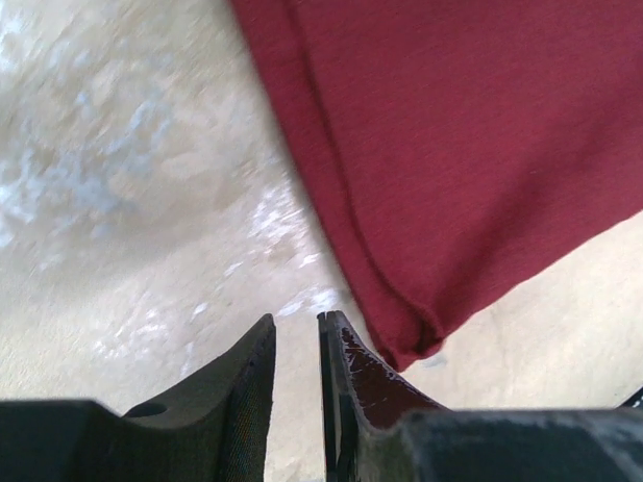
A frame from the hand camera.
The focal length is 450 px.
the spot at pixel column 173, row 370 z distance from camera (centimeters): 20.1
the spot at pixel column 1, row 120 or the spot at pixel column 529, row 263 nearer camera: spot at pixel column 1, row 120
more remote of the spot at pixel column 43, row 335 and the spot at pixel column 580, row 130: spot at pixel column 580, row 130
